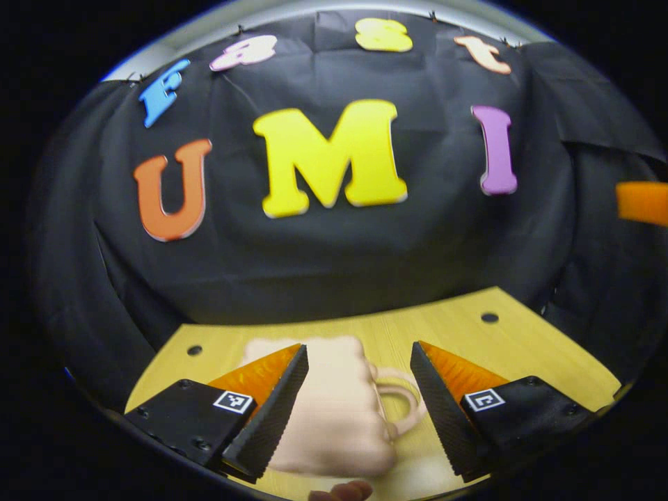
Depth of the black cloth wall at column 337, row 257 from the viewer?
a) 534 mm b) 1105 mm c) 125 mm d) 258 mm

a) 534 mm

Does the camera see the surface at column 488, row 177 at a greater distance than the wooden table at column 518, row 348?
a) No b) Yes

b) Yes

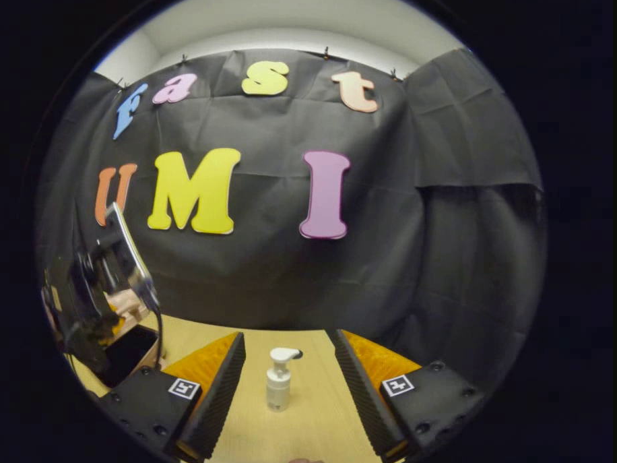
Depth of the pump bottle at column 278, row 381 from the viewer?
a) 564 mm b) 273 mm

b) 273 mm

Does the camera see the surface at column 286, row 240 at a greater distance than the surface at column 407, row 298?
a) Yes b) No

b) No

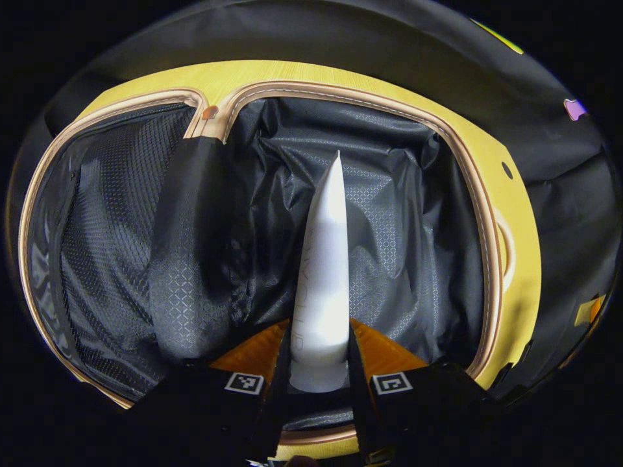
Depth of the white tube at column 324, row 272 from the viewer?
a) 231 mm b) 439 mm c) 122 mm

c) 122 mm

Does the camera see the surface at column 153, row 239 at a greater distance than the surface at column 476, row 155?
a) Yes b) No

b) No

